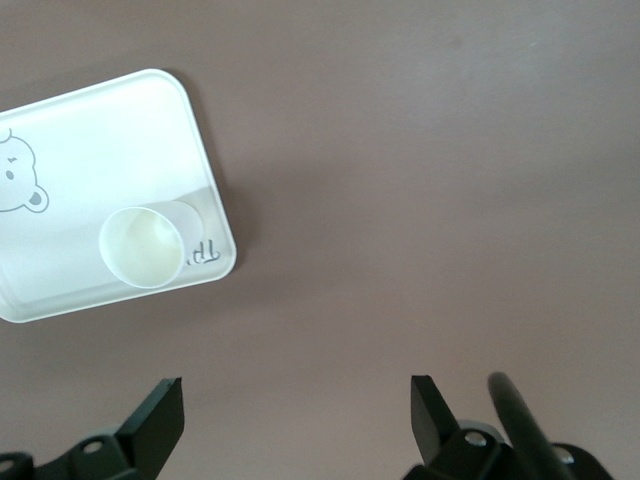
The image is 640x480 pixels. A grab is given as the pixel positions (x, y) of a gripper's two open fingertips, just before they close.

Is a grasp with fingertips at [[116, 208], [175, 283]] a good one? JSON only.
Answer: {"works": true}

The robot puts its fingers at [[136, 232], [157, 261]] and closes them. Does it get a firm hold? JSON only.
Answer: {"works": false, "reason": "too_narrow"}

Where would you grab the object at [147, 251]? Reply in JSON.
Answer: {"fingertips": [[123, 201], [178, 281]]}

